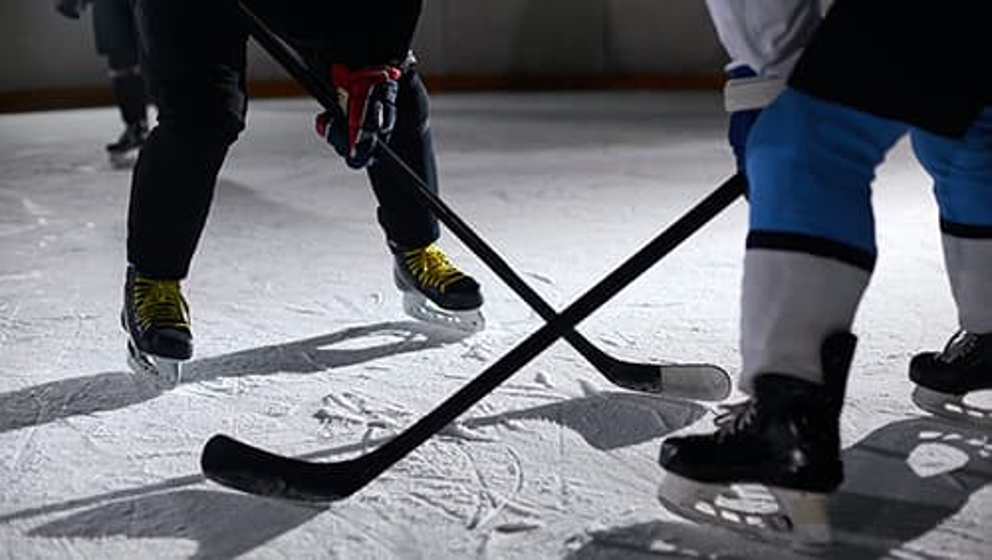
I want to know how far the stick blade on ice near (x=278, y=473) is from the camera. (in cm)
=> About 324.3cm.
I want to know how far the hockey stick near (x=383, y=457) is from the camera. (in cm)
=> About 328.0cm.
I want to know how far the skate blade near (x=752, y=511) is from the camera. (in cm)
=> About 318.6cm.
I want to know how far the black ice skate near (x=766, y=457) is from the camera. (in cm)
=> About 305.0cm.
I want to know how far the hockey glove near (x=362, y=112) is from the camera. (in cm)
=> About 395.9cm.
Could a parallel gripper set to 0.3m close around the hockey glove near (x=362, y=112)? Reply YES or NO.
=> YES.
